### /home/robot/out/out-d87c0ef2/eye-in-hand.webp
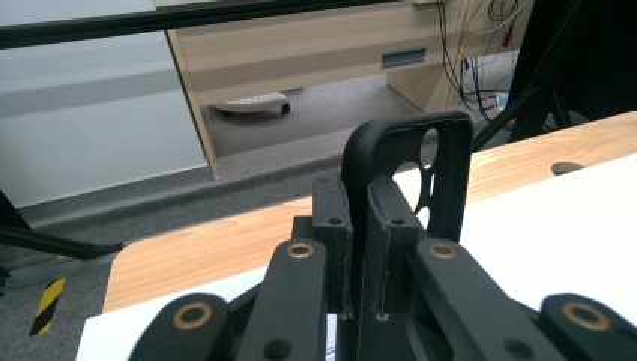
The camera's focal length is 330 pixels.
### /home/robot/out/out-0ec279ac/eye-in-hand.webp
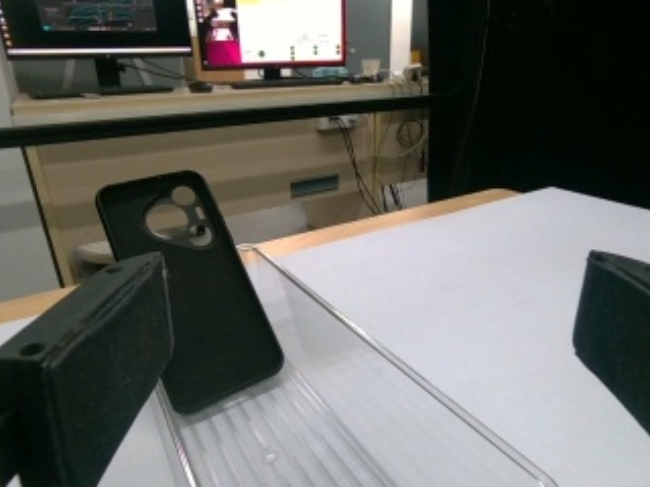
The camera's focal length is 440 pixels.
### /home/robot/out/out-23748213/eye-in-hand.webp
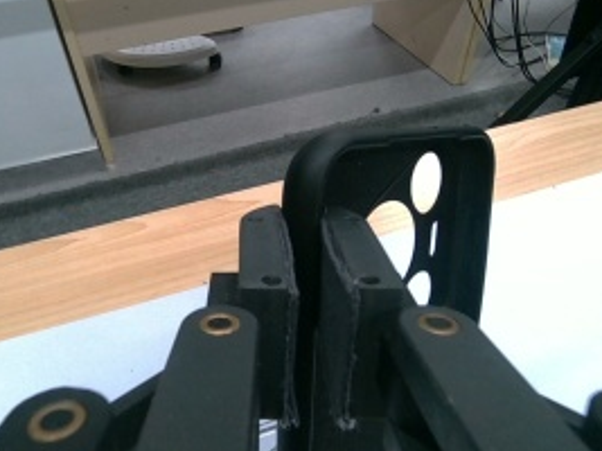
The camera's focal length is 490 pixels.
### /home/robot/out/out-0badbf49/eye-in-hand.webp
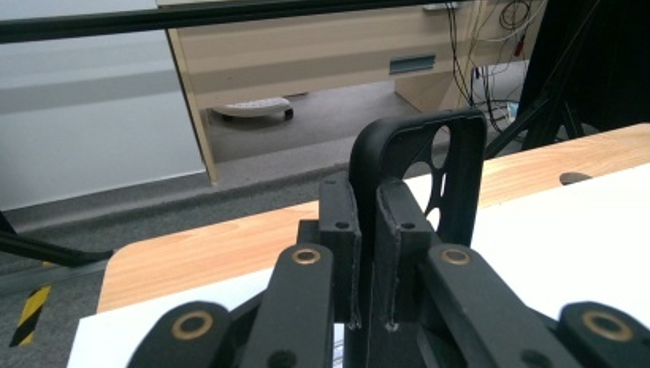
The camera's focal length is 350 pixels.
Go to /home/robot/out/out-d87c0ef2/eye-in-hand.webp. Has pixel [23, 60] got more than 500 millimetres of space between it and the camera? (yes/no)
Yes

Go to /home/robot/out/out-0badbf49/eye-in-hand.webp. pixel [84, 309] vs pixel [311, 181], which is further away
I'd go with pixel [311, 181].

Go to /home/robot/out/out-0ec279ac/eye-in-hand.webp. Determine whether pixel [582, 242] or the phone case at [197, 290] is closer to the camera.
Looks like the phone case at [197, 290].

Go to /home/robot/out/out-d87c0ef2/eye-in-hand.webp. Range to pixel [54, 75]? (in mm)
It's about 1008 millimetres away.

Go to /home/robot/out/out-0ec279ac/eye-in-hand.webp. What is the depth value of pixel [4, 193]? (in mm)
It's 1184 millimetres away.

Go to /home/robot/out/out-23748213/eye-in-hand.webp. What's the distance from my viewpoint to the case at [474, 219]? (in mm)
The camera is 148 millimetres from the case at [474, 219].

